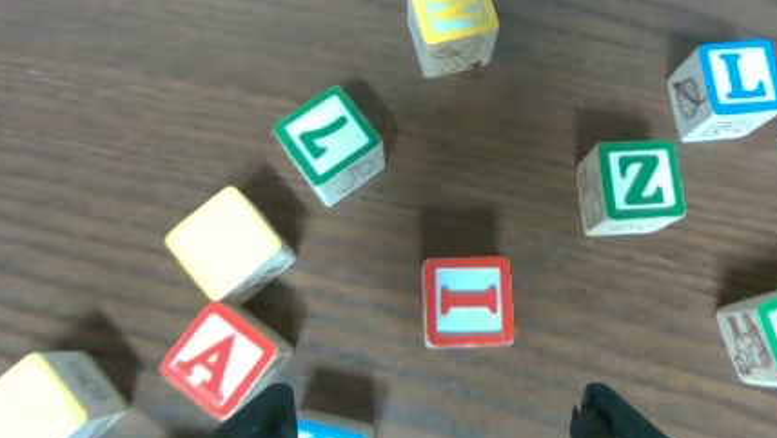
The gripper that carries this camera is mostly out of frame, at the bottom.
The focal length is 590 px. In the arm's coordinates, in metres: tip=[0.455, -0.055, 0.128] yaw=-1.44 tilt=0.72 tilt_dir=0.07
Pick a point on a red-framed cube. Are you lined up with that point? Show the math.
Red-framed cube: pixel (469, 308)
Going straight down, the gripper lands at: (409, 388)
Error right in the picture ≈ 0.019 m
Error up in the picture ≈ 0.029 m
Picture right, in the arm's axes = (cos(yaw), sin(yaw)) = (cos(-1.44), sin(-1.44)) = (0.130, -0.991)
Picture up, in the arm's axes = (-sin(yaw), cos(yaw)) = (0.991, 0.130)
Move = error right * picture right + error up * picture up = 0.019 * (0.130, -0.991) + 0.029 * (0.991, 0.130) = (0.031, -0.015) m
New position = tip + move = (0.455, -0.055) + (0.031, -0.015) = (0.486, -0.070) m
Distance to move = sqrt(0.031^2 + (-0.015)^2) = 0.034 m
Lined up (within 0.02 m)? 0.034 >= 0.02, so no
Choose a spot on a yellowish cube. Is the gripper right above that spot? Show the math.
Yellowish cube: pixel (452, 19)
Going straight down, the gripper lands at: (409, 388)
Error right in the picture ≈ 0.013 m
Error up in the picture ≈ 0.138 m
Picture right, in the arm's axes = (cos(yaw), sin(yaw)) = (cos(-1.44), sin(-1.44)) = (0.130, -0.991)
Picture up, in the arm's axes = (-sin(yaw), cos(yaw)) = (0.991, 0.130)
Move = error right * picture right + error up * picture up = 0.013 * (0.130, -0.991) + 0.138 * (0.991, 0.130) = (0.138, 0.005) m
New position = tip + move = (0.455, -0.055) + (0.138, 0.005) = (0.593, -0.050) m
Distance to move = sqrt(0.138^2 + 0.005^2) = 0.138 m
Lined up (within 0.02 m)? 0.138 >= 0.02, so no
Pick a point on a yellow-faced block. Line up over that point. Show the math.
Yellow-faced block: pixel (33, 420)
Going straight down, the gripper lands at: (409, 388)
Error right in the picture ≈ -0.123 m
Error up in the picture ≈ -0.010 m
Picture right, in the arm's axes = (cos(yaw), sin(yaw)) = (cos(-1.44), sin(-1.44)) = (0.130, -0.991)
Picture up, in the arm's axes = (-sin(yaw), cos(yaw)) = (0.991, 0.130)
Move = error right * picture right + error up * picture up = -0.123 * (0.130, -0.991) + (-0.010) * (0.991, 0.130) = (-0.026, 0.121) m
New position = tip + move = (0.455, -0.055) + (-0.026, 0.121) = (0.429, 0.066) m
Distance to move = sqrt((-0.026)^2 + 0.121^2) = 0.124 m
Lined up before moving (within 0.02 m)? 0.124 >= 0.02, so no
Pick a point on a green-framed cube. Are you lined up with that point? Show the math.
Green-framed cube: pixel (327, 137)
Going straight down, the gripper lands at: (409, 388)
Error right in the picture ≈ -0.033 m
Error up in the picture ≈ 0.089 m
Picture right, in the arm's axes = (cos(yaw), sin(yaw)) = (cos(-1.44), sin(-1.44)) = (0.130, -0.991)
Picture up, in the arm's axes = (-sin(yaw), cos(yaw)) = (0.991, 0.130)
Move = error right * picture right + error up * picture up = -0.033 * (0.130, -0.991) + 0.089 * (0.991, 0.130) = (0.084, 0.044) m
New position = tip + move = (0.455, -0.055) + (0.084, 0.044) = (0.539, -0.011) m
Distance to move = sqrt(0.084^2 + 0.044^2) = 0.095 m
Lined up (within 0.02 m)? 0.095 >= 0.02, so no
